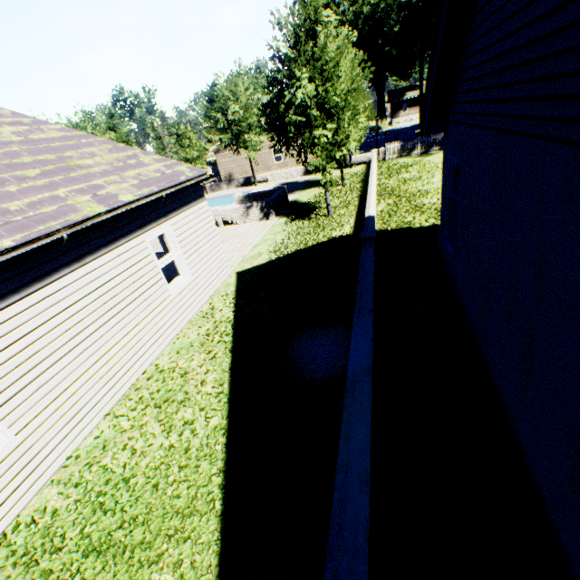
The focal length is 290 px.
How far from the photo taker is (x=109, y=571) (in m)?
3.46

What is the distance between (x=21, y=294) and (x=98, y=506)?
334cm

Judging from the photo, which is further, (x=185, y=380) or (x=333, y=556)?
(x=185, y=380)

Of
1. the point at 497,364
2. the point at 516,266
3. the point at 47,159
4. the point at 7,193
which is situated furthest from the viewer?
the point at 47,159

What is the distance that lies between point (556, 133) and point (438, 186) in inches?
552

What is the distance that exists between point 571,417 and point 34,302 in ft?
22.7

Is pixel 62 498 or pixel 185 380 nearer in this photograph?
pixel 62 498

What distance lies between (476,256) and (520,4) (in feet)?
10.3

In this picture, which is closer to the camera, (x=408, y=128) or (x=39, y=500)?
(x=39, y=500)

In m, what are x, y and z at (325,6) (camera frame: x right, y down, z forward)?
(5.79, -45.81, 46.91)

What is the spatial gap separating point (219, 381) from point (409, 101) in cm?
7383

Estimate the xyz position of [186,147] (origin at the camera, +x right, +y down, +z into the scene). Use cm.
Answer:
(-969, -1334, 2709)

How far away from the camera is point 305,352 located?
6012mm

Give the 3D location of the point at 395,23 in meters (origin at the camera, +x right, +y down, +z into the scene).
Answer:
(15.43, -39.00, 42.38)

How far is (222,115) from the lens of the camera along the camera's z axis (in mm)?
24297

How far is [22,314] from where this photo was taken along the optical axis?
4480 mm

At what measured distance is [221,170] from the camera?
35.2m

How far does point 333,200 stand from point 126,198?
41.2 ft

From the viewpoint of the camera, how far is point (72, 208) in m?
5.25

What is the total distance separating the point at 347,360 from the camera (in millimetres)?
5617

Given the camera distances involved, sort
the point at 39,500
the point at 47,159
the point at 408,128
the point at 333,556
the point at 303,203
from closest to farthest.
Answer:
1. the point at 333,556
2. the point at 39,500
3. the point at 47,159
4. the point at 303,203
5. the point at 408,128

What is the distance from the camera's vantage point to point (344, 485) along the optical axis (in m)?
2.98

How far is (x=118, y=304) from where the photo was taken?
239 inches
